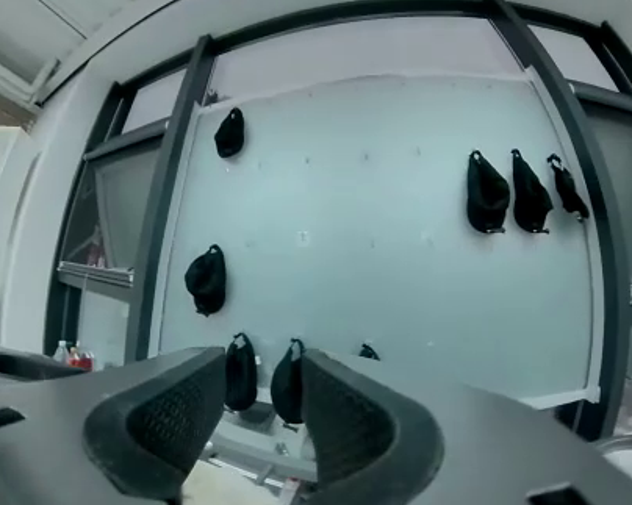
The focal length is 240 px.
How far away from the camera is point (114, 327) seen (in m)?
1.001

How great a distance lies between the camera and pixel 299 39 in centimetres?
100.2

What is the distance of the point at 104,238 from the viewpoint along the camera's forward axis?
3.507ft

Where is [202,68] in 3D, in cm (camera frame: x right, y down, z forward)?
(-58.2, -103.5, 99.0)

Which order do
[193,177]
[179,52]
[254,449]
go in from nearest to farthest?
1. [254,449]
2. [193,177]
3. [179,52]

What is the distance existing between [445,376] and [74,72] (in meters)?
2.975

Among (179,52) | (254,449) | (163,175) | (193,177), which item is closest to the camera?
(254,449)

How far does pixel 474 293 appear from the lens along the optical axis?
680 mm

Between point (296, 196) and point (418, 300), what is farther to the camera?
point (296, 196)

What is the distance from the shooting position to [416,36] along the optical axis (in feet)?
2.913

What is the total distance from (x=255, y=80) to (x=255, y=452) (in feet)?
5.239

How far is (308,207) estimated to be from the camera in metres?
0.810

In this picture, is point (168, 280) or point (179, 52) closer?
point (168, 280)

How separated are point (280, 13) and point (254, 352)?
5.484 ft

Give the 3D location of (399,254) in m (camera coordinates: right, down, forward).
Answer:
(0.257, 0.006, 0.738)

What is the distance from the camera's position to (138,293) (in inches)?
29.54

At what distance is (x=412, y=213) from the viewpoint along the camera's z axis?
75.1 cm

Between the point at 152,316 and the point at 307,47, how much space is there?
4.850 feet

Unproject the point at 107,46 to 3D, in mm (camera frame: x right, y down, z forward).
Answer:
(-1371, -1462, 878)

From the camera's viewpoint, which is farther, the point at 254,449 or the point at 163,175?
the point at 163,175

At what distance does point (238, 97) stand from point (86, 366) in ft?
5.584

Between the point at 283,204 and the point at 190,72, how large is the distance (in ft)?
3.140

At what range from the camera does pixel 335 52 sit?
0.943 m
